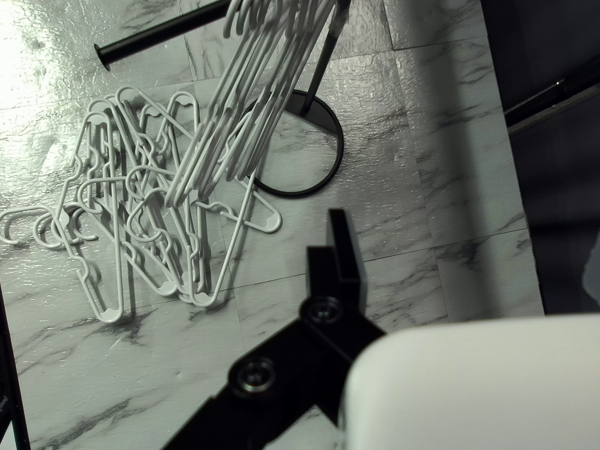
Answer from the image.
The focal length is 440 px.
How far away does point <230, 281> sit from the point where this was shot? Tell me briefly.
632 millimetres, roughly.

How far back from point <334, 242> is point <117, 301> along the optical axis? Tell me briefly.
Around 483 millimetres, I think.

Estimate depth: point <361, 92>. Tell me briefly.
That's 680 millimetres.

